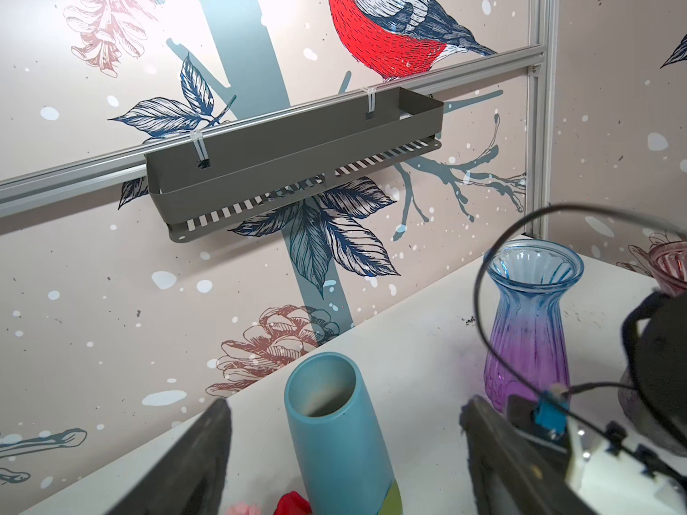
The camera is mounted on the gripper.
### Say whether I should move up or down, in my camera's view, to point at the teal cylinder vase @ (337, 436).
down

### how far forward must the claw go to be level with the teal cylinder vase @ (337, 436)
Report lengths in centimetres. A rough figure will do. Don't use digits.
ten centimetres

